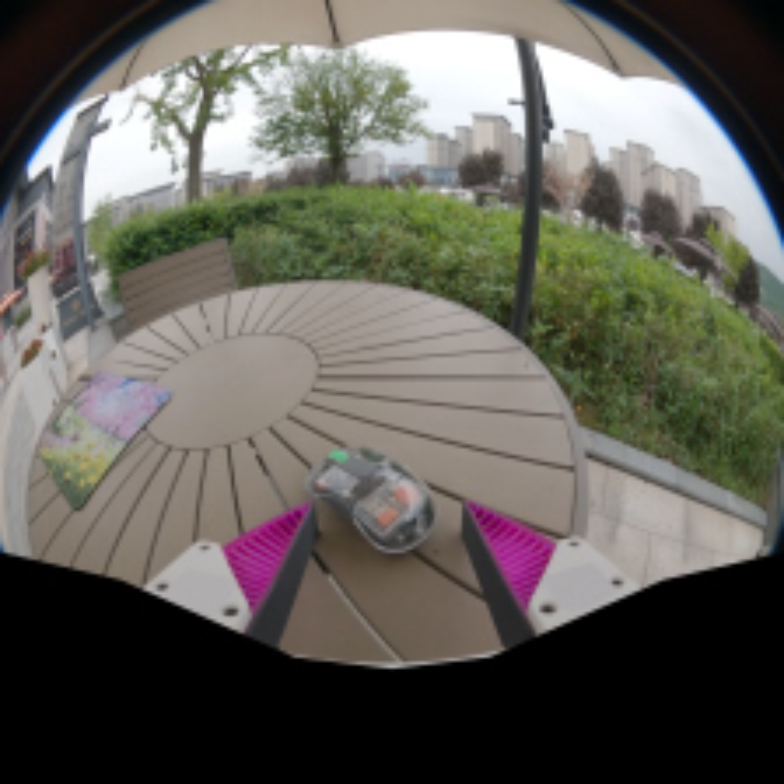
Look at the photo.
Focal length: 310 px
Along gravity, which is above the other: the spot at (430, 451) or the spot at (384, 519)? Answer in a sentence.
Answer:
It's the spot at (384, 519).
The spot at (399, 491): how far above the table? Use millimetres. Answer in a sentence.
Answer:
It's 29 millimeters up.
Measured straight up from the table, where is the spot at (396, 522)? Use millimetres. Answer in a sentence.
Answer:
Its height is 22 millimeters.
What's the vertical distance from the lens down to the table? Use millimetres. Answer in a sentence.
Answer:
The camera is at 199 millimeters.
